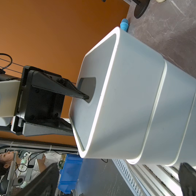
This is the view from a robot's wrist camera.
The picture puts the surface at 119,130 at a depth of five inches.
From the camera's viewpoint, the farther of the surface at 94,2 and the surface at 173,171 is the surface at 94,2.
The surface at 141,144 sits five inches from the camera.
From the look of it, the surface at 96,156 is five inches from the camera.
The distance from the camera to the surface at 145,68 is five inches.
